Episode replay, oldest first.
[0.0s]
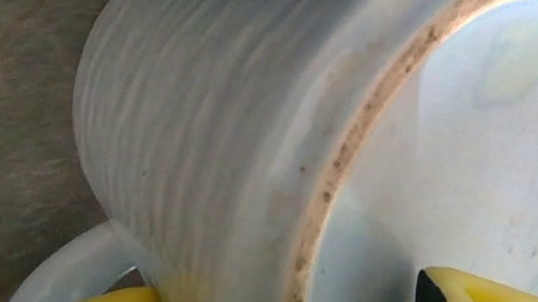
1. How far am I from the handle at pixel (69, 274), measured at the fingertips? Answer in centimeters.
5.2
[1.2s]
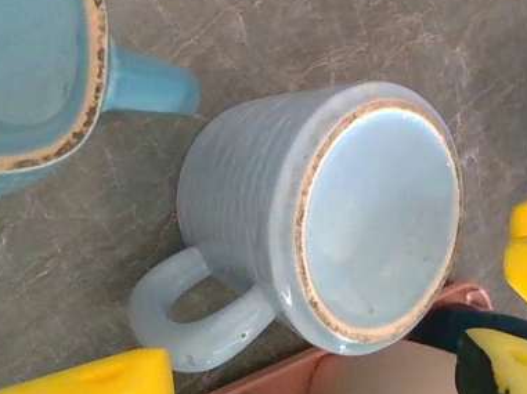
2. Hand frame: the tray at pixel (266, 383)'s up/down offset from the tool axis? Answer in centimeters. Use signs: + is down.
14.8
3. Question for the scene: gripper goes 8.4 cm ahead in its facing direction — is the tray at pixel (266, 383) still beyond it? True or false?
true
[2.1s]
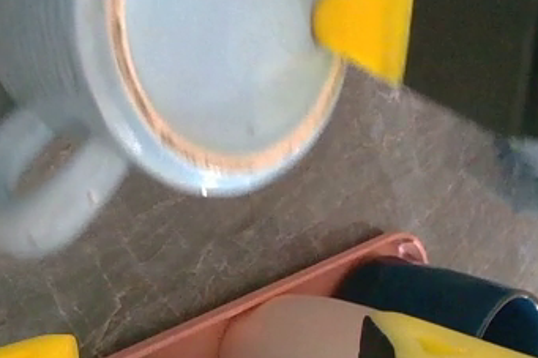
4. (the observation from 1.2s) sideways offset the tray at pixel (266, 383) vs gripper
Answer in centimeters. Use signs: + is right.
-2.3
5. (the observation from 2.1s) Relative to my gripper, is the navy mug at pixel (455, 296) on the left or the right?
right
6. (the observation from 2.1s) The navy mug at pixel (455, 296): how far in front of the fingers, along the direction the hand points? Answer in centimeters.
16.3
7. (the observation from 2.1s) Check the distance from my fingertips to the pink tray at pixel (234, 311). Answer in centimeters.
19.3
